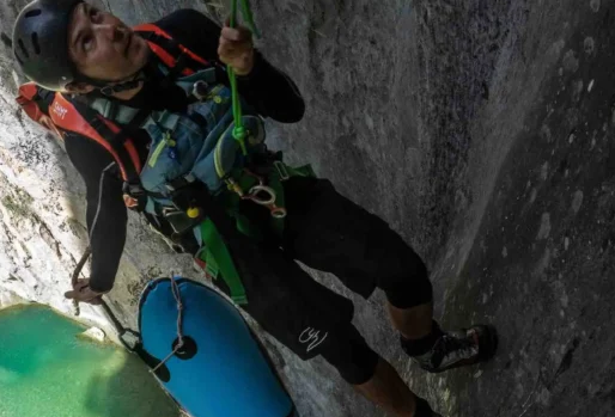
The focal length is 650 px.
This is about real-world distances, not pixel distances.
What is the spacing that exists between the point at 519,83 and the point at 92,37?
6.20 feet

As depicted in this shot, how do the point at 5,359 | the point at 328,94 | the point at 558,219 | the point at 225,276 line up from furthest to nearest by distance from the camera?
the point at 5,359 > the point at 328,94 > the point at 225,276 > the point at 558,219

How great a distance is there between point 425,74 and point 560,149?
3.77ft

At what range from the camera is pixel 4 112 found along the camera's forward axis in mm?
9009

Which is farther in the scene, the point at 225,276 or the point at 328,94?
the point at 328,94

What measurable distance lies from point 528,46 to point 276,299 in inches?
63.2

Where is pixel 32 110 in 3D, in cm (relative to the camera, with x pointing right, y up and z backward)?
(-135, 48, -314)

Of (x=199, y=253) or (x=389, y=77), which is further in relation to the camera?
(x=389, y=77)

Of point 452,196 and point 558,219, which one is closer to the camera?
point 558,219

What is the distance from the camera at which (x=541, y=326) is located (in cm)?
261

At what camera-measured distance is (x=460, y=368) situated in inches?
132

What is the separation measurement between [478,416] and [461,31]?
185cm

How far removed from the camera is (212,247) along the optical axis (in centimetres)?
300

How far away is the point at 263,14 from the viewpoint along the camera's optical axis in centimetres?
462

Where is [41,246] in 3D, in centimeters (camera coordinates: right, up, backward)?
(-472, -68, -1126)

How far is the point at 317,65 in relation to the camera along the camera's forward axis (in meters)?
4.42

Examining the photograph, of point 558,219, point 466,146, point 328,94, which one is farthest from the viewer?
point 328,94

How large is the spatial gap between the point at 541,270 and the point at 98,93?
1991mm

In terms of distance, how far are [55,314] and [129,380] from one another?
2406mm

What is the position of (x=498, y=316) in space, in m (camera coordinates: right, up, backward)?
(0.86, -0.49, -2.99)

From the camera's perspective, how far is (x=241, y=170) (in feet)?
9.67

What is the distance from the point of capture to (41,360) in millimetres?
11486

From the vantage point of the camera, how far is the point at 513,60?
10.2ft
